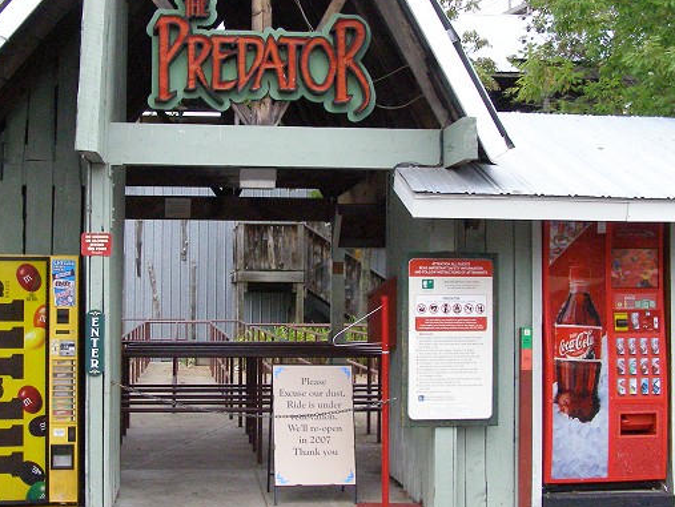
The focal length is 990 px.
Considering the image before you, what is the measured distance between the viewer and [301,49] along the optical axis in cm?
820

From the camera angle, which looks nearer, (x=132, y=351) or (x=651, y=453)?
(x=651, y=453)

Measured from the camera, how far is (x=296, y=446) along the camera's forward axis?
28.9ft

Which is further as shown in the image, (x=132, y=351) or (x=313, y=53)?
(x=132, y=351)

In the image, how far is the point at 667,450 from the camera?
8776 mm

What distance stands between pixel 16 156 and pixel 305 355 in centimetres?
342

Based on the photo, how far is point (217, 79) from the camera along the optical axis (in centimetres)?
806

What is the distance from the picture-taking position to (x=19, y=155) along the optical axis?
937cm

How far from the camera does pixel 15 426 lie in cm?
826

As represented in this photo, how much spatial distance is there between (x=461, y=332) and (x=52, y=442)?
3559mm

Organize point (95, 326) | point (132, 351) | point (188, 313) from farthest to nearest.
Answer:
point (188, 313), point (132, 351), point (95, 326)

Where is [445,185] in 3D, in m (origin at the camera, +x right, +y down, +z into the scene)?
(0.86, -0.54, 7.96)

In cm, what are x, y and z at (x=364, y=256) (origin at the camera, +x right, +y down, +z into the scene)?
(53, 5, 2000)

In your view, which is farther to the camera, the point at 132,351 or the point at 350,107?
the point at 132,351

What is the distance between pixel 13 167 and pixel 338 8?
3505 mm

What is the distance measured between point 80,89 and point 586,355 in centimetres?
476

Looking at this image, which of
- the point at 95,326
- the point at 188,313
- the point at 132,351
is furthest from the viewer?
the point at 188,313

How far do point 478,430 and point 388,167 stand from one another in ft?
7.71

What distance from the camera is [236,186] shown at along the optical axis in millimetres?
11742

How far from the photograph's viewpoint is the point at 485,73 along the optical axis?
21.8m

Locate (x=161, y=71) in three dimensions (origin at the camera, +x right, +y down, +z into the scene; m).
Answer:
(-1.42, -1.48, 7.98)

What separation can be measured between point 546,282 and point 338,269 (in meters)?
4.80

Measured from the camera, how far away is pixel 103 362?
7.77 m
